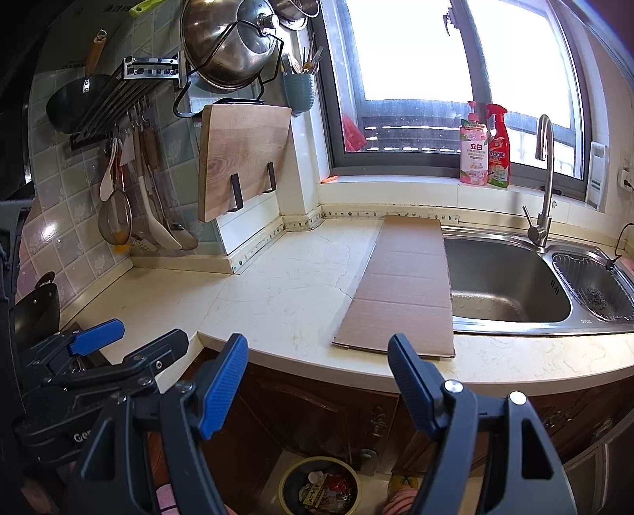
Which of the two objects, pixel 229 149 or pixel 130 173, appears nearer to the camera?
pixel 229 149

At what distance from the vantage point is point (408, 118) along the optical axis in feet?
2.312

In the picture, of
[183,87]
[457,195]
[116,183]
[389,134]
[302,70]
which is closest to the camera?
[183,87]

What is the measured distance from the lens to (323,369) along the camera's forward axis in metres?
0.290

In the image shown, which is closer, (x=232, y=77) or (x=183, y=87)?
(x=183, y=87)

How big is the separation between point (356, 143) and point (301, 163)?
28.4cm

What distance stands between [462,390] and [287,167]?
2.237ft

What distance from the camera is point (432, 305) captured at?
343 millimetres

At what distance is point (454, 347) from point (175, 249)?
25.03 inches

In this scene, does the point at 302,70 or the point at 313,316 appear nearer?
the point at 313,316

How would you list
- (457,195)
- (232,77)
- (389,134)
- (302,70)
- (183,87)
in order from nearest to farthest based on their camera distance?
(183,87) → (232,77) → (302,70) → (457,195) → (389,134)

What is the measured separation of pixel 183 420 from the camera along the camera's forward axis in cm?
5.5

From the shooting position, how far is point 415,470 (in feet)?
1.574

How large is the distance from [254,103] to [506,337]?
0.618 m

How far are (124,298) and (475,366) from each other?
0.786m

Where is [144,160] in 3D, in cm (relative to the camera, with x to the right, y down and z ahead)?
(-40.1, -23.4, 43.2)

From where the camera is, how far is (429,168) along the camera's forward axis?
0.718 meters

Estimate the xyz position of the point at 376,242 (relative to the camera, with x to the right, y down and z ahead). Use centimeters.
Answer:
(14.4, -3.7, 58.3)

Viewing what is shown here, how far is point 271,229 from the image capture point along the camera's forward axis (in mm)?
686

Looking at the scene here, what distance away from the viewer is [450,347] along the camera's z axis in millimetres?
262

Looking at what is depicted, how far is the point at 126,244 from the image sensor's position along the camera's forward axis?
0.543 metres

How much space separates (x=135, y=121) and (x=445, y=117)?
92.5 cm

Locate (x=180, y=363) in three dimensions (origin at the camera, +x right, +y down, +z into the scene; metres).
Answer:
(-0.230, 0.174, 0.333)
